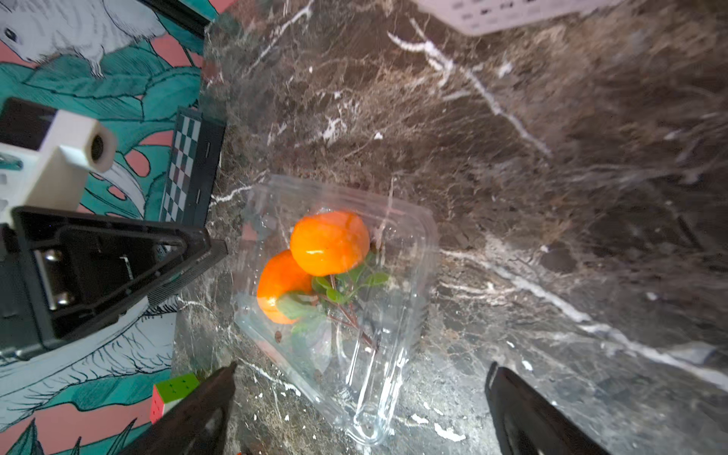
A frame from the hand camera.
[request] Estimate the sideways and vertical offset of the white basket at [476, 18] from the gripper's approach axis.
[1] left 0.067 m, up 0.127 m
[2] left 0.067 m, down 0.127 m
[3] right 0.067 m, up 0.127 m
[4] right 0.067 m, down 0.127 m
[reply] [3]
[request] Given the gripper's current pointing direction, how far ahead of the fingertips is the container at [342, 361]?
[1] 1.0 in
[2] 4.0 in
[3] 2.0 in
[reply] [2]
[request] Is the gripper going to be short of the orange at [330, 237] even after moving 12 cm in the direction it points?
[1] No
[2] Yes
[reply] [1]
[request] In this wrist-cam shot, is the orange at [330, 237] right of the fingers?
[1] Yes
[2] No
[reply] [2]
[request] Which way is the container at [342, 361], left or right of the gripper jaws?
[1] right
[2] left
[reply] [2]
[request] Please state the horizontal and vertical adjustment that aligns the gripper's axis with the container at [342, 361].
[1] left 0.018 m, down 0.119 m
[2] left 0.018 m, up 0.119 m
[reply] [1]
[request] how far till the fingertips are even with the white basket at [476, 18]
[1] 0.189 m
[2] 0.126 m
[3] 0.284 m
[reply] [2]
